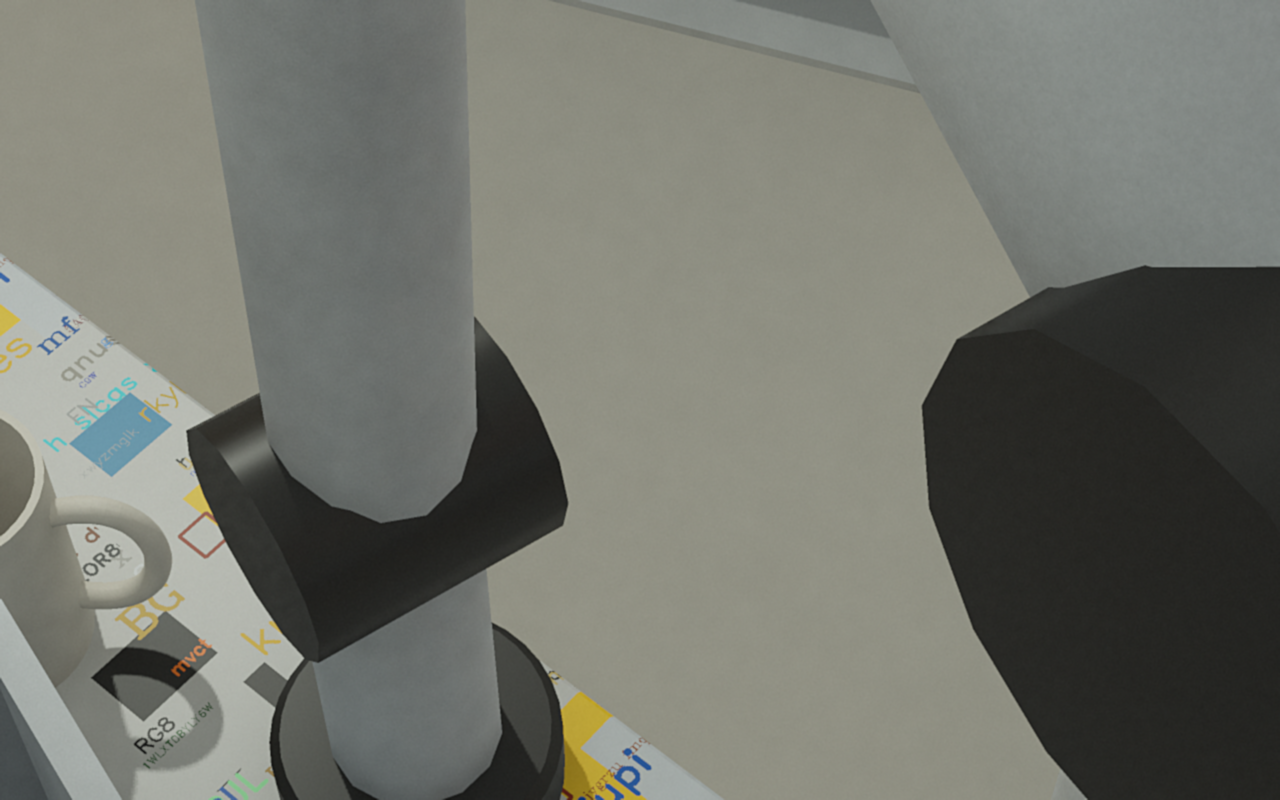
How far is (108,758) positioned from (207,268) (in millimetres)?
1161

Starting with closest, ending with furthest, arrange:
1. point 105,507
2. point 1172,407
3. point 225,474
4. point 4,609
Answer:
1. point 1172,407
2. point 225,474
3. point 4,609
4. point 105,507

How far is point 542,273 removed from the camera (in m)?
2.02

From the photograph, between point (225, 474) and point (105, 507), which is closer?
point (225, 474)

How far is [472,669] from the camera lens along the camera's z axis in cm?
79.6

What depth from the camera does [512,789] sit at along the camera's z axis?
2.792 feet

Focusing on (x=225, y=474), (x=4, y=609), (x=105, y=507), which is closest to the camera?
(x=225, y=474)

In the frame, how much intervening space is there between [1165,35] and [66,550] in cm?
68.4

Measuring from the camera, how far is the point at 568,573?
185.4cm

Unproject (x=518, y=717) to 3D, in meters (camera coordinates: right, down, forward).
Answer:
(-0.042, 0.111, 0.867)

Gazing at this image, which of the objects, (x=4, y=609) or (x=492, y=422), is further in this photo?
(x=4, y=609)

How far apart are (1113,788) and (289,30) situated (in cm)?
28.7

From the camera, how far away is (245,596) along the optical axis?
936 mm

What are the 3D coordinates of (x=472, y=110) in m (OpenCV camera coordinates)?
(-0.143, -0.247, 2.121)

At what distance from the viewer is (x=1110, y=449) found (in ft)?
0.84

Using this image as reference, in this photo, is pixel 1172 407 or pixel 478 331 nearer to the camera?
pixel 1172 407

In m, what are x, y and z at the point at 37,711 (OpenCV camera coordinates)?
(-0.187, 0.097, 0.773)

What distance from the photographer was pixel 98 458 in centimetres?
97.2

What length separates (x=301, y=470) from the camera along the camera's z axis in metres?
0.69

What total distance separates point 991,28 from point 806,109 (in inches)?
73.64

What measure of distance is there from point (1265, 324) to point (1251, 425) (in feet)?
0.04

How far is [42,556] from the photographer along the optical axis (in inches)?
33.86

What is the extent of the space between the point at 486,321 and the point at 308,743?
1144 millimetres
